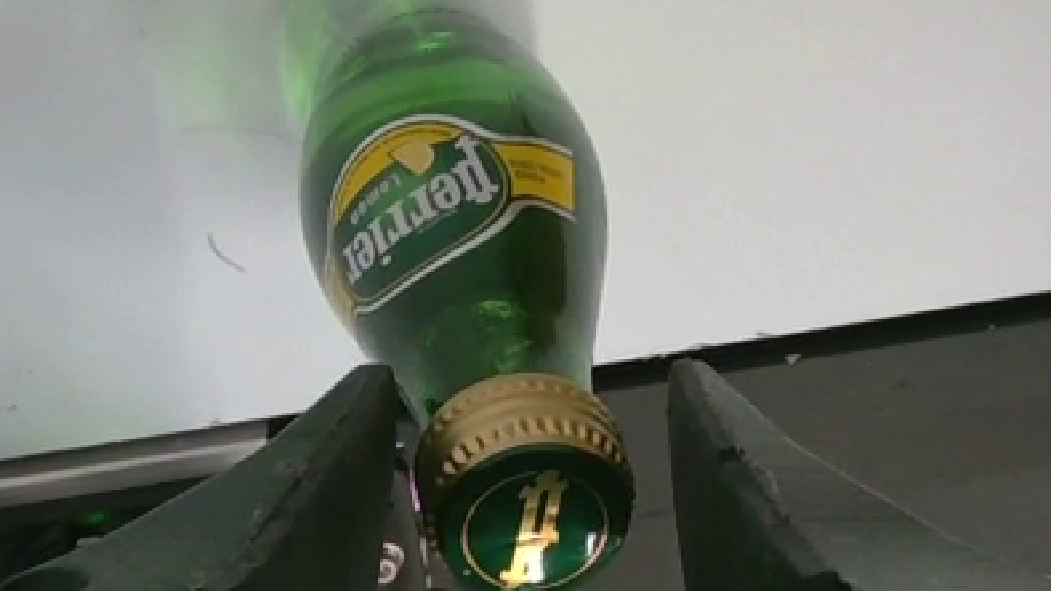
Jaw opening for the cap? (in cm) That'd be about 2.6 cm.
